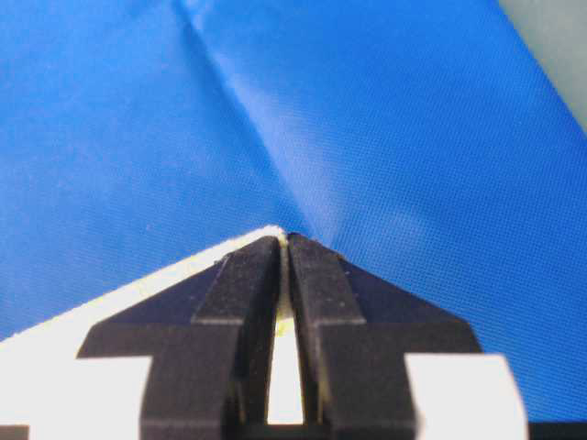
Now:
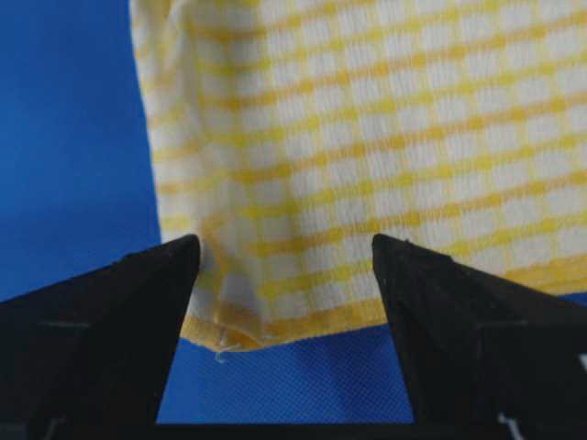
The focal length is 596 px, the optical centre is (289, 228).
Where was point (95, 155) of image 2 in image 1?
out of view
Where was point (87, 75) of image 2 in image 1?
out of view
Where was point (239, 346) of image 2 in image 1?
out of view
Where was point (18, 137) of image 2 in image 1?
out of view
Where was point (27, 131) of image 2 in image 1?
out of view
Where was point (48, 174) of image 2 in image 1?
out of view
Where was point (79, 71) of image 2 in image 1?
out of view
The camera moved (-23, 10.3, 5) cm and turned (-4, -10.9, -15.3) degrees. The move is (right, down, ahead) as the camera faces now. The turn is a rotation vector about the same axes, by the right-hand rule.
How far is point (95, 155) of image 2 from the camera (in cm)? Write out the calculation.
Match in image 1: out of view, so can't triangulate
Depth ≈ 23.6 cm
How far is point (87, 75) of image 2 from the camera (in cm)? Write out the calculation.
Match in image 1: out of view, so can't triangulate
Depth ≈ 24.4 cm
